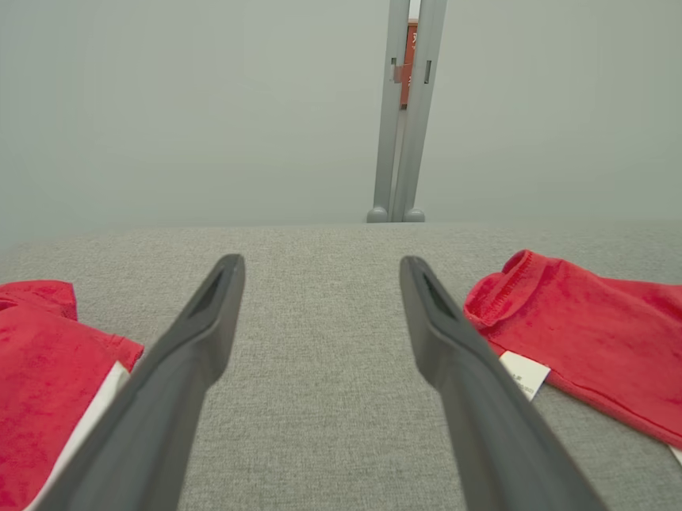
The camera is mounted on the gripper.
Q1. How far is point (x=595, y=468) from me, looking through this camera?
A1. 19.8 centimeters

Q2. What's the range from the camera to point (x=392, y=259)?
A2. 35.2 centimeters

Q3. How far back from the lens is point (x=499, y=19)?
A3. 59.7 centimeters

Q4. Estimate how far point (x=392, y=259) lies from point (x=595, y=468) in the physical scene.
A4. 20.0 centimeters

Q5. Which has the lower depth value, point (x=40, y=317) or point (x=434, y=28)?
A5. point (x=40, y=317)

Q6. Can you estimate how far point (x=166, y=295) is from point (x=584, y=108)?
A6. 73.3 centimeters

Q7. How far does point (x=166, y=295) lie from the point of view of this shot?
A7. 29.5 centimeters

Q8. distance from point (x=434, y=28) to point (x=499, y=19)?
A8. 9.9 centimeters

